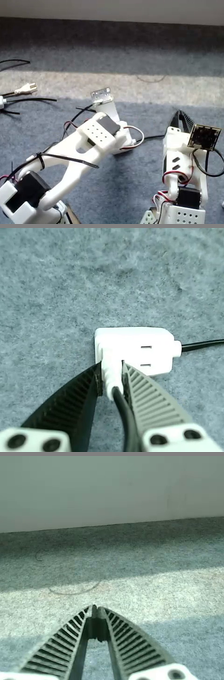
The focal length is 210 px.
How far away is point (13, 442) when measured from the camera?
71 millimetres

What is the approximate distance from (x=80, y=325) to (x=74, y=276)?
0.092 ft

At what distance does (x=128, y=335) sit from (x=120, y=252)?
47mm

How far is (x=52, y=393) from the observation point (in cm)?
14.2

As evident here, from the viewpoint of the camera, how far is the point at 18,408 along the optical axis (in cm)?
14.4

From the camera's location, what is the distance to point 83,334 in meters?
0.128

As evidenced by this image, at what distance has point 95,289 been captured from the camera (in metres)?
0.119

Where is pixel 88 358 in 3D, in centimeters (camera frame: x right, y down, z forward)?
(-1.5, 1.2, 13.5)

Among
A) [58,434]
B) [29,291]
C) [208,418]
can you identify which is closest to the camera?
[58,434]

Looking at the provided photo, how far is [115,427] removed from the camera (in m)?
0.156

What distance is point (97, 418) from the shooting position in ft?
0.499

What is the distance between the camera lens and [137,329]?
131mm

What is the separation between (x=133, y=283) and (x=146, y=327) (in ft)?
0.094

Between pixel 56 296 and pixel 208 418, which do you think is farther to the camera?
pixel 208 418

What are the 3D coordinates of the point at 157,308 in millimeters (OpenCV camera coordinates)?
(28, -19, 125)

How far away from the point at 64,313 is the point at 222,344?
10.4 centimetres

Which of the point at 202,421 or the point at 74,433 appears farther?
the point at 202,421

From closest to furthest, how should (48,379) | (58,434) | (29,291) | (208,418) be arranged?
(58,434) → (29,291) → (48,379) → (208,418)

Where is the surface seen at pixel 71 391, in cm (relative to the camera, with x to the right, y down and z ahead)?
(-1.9, 2.5, 10.3)

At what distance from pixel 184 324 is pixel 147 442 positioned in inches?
3.21

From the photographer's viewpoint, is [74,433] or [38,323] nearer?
[74,433]

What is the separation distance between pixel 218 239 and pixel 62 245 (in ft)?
0.277

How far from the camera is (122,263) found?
0.376ft
